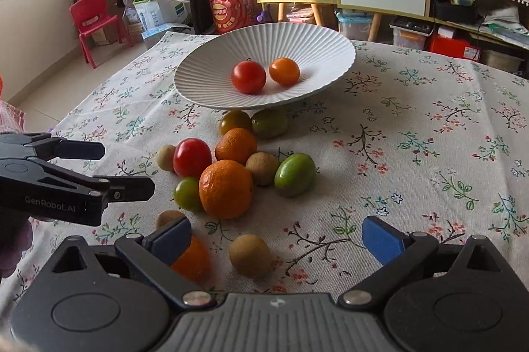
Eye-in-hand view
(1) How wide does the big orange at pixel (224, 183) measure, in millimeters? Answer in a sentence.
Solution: The big orange at pixel (224, 183) has a width of 37 mm.
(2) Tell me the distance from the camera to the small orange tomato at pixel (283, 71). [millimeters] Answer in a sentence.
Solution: The small orange tomato at pixel (283, 71) appears at a camera distance of 290 mm.
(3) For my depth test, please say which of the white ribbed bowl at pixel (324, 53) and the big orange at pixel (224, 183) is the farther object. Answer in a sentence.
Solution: Of the white ribbed bowl at pixel (324, 53) and the big orange at pixel (224, 183), the one farther from the camera is the white ribbed bowl.
